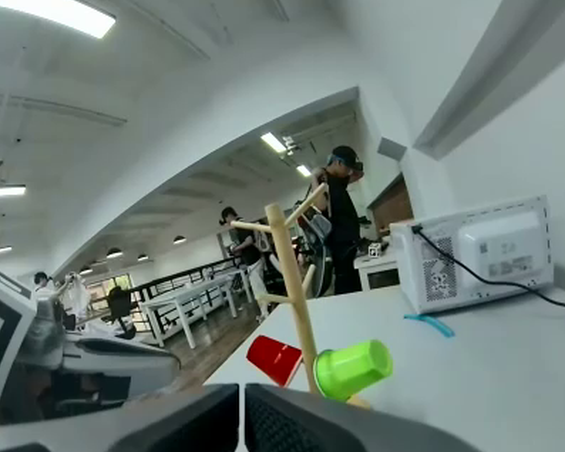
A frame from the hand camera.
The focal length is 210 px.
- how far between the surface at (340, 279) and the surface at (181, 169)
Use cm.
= 203.4
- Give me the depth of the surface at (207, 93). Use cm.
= 217.6
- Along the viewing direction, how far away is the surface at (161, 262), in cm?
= 440.9
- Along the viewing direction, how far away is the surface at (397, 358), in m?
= 0.377
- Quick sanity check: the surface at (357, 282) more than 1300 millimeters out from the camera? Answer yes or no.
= Yes.
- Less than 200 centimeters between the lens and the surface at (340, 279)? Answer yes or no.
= Yes.
